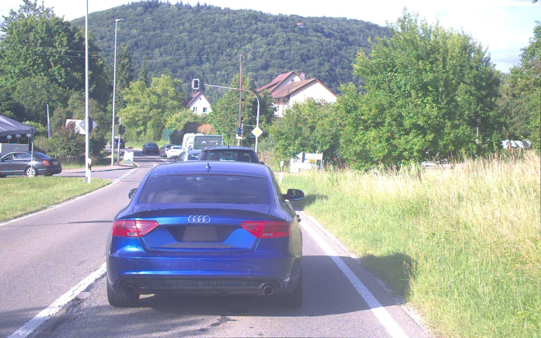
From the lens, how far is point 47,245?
14895 mm

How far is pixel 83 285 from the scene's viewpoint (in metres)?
10.8

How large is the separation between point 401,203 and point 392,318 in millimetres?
14280

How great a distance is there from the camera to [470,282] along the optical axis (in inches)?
384

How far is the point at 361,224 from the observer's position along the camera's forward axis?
57.0 ft

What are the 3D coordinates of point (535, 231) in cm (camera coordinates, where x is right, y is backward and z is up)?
(341, -1234, -83)

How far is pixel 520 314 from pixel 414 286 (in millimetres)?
2030

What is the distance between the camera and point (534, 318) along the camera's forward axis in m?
7.99

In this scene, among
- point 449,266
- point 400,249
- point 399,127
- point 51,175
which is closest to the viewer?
point 449,266

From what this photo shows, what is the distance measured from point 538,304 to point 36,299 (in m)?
4.92

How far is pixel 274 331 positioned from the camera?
8.16 meters

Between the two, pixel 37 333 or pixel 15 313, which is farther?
pixel 15 313

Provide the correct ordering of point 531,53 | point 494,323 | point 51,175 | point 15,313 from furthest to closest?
point 51,175 > point 531,53 > point 15,313 > point 494,323

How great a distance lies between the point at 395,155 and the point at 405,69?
3.43 metres

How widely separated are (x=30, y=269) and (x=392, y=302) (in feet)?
15.9

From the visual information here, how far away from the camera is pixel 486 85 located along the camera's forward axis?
48.1 meters

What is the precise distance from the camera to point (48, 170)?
164 feet

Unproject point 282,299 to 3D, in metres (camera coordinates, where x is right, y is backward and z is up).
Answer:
(0.12, -8.29, -1.15)

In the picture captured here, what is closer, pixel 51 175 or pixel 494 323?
pixel 494 323

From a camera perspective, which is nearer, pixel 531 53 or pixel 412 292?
pixel 412 292

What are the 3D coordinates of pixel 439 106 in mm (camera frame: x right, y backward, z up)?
(6209, -35185, 2151)

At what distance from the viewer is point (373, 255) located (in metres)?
13.5

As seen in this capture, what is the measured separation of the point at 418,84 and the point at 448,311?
27.1 m
